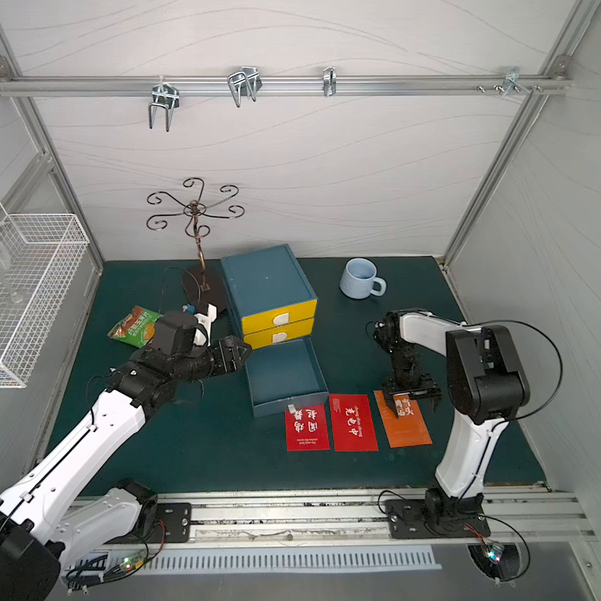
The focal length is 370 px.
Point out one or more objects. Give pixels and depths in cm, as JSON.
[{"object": "teal drawer cabinet", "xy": [272, 299], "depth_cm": 85.1}, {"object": "teal bottom drawer", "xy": [280, 377], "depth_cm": 95.8}, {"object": "left controller wiring", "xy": [82, 572], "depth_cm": 69.8}, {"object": "aluminium base rail", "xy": [222, 522], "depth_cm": 76.2}]
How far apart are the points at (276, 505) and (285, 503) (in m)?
0.021
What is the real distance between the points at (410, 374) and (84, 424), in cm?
65.2
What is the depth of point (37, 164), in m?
0.902
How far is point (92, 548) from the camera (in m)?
0.542
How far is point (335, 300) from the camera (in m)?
1.180
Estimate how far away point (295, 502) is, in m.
0.783
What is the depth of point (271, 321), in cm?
84.8
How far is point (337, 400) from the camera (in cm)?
92.8
